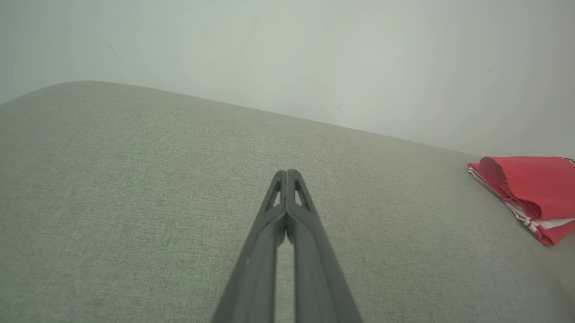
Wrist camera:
I'm trying to figure out if the spot at (438,132) or the spot at (118,252) is closer to the camera. Which?
The spot at (118,252)
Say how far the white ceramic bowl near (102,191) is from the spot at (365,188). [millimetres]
Not visible
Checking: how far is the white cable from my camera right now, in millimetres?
No white cable in view
